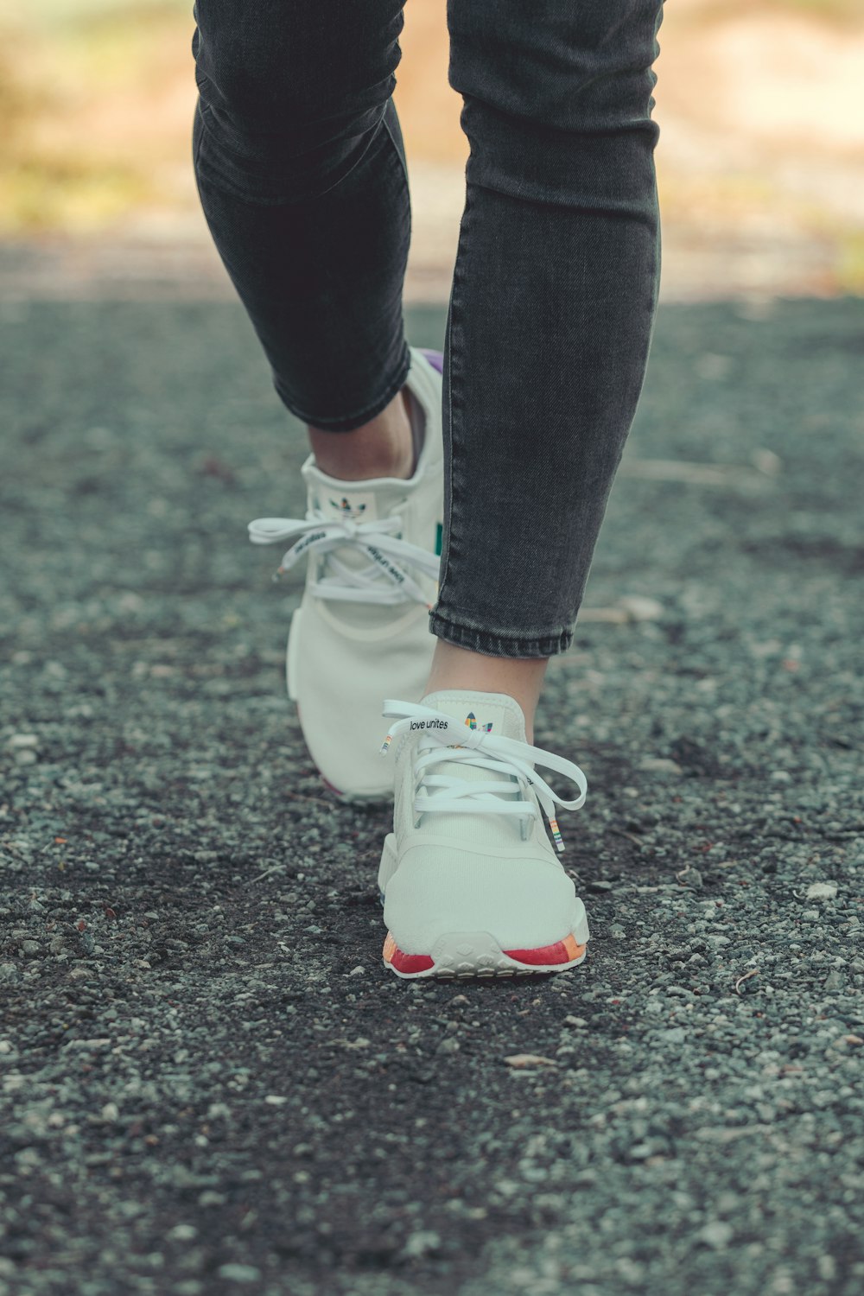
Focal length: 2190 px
[request] Please tell me how long the white sneaker @ column 365, row 599 is. Use centimeters. Answer in JSON.
[reply] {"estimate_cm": 27.3}
[request] Do you know how wide the white sneaker @ column 365, row 599 is (centimeters)? Answer in JSON.
[reply] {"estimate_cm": 11.7}
[request] I want to know how far the shoe tongue @ column 466, row 772 is from the camera. Use centimeters. Answer in JSON.
[reply] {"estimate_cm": 114.4}
